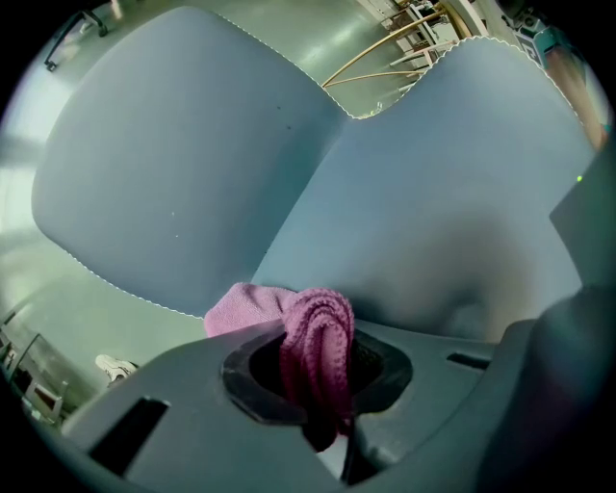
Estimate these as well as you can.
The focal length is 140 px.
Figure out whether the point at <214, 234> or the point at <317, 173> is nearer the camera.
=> The point at <214, 234>.
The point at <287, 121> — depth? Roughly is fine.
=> ~15 cm.
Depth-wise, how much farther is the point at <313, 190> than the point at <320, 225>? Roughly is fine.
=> ~3 cm.
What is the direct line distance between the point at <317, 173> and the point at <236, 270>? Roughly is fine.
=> ~16 cm.
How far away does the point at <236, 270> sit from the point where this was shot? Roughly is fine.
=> ~17 cm.
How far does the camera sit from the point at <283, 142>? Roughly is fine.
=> ~16 cm.
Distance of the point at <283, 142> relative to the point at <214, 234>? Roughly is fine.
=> ~14 cm.
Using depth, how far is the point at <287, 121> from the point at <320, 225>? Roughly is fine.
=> ~14 cm.
